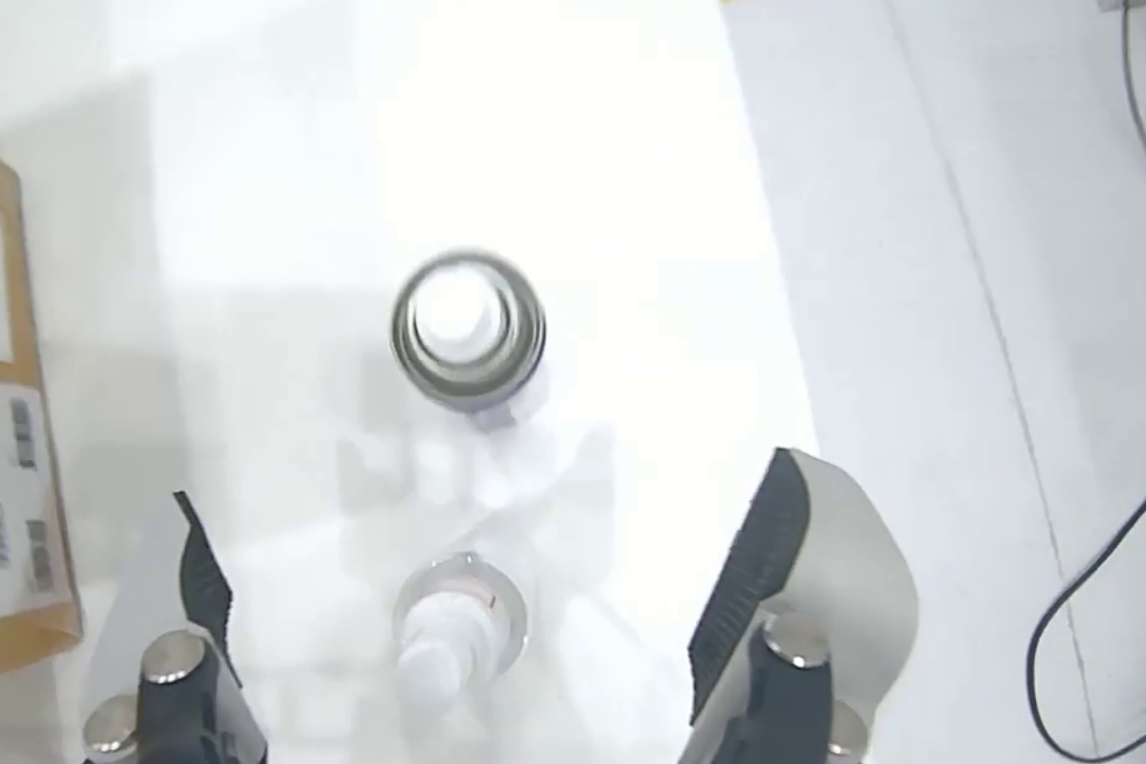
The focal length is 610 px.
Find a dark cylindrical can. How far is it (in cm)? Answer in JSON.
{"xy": [469, 341], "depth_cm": 15.9}
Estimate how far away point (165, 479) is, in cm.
27.5
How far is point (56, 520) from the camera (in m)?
0.281
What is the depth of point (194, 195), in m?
0.277
